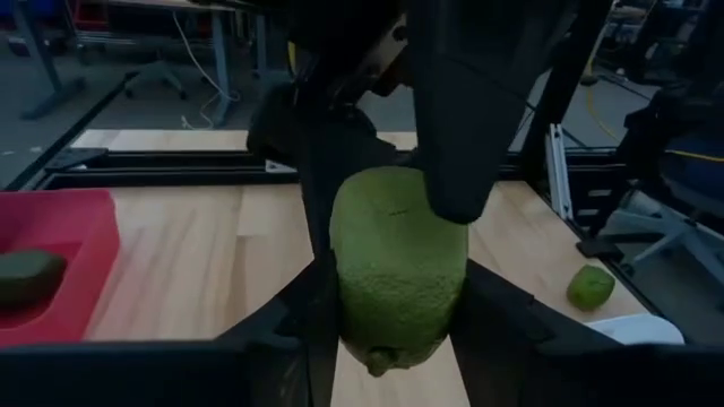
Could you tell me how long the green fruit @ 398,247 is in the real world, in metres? 0.052
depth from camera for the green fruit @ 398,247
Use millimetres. 88
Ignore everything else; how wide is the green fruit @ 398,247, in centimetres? 3.1
